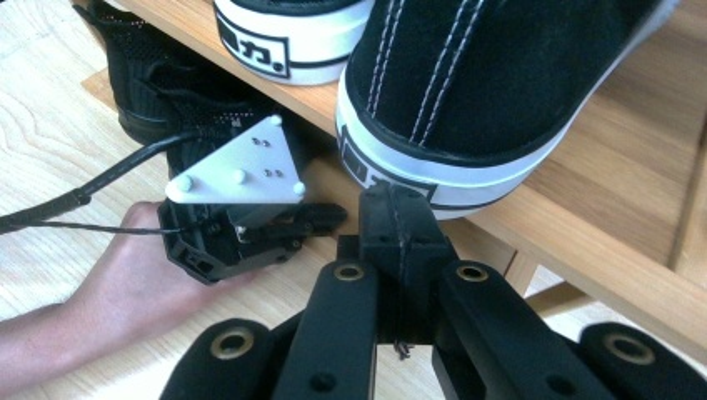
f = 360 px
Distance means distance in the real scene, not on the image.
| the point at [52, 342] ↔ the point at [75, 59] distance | 0.33m |
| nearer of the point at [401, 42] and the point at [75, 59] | the point at [401, 42] |
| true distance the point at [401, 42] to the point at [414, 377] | 0.25m |
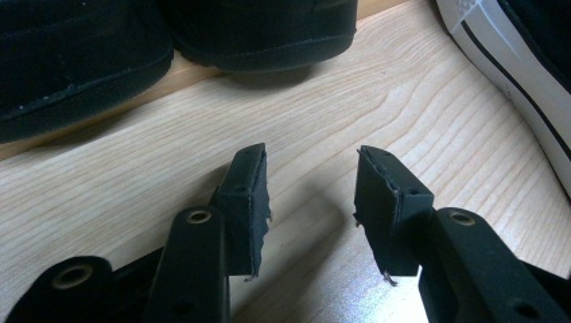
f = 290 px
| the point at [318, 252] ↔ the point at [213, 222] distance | 0.05m |
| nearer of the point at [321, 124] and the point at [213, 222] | the point at [213, 222] |
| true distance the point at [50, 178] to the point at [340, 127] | 0.11m |
